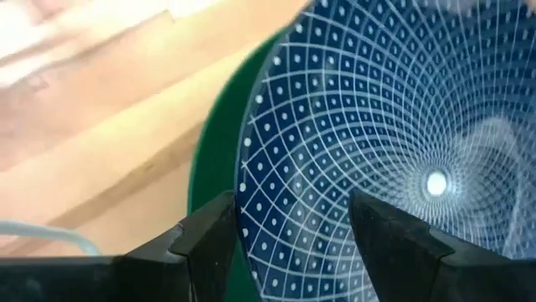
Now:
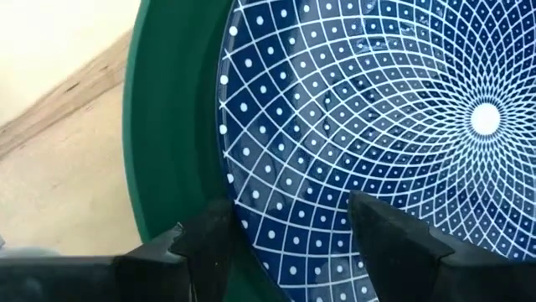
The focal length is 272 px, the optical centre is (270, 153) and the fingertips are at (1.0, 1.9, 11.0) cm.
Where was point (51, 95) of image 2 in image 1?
[136, 171]
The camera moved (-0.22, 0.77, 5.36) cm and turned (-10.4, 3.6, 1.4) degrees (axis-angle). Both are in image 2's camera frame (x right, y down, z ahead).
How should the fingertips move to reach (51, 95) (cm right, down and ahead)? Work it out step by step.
Match in image 1: (136, 171)
Lens distortion: small
Without the rotation = (136, 171) rotated by (10.4, -3.6, -1.4) degrees = (113, 125)
Shift in x = 113 - 51 = 62 px
Pixels from centre = 113 - 270 = -157 px
Depth = (focal length * move right - pixels from centre * move ahead) / shift = (272 * (-0.22) - (-157) * 5.36) / 62 = (-59.84 - (-841.52)) / 62 = 781.68 / 62 = 12.6 cm
Right of the camera ≈ -10.3 cm
Down from the camera ≈ -2.7 cm
From the fingertips = (right, down, depth) - fingertips = (-10.3, -2.7, 12.6) - (1.0, 1.9, 11.0) = (-11.3, -4.6, 1.6) cm
Would the fingertips close on that exact spot? no
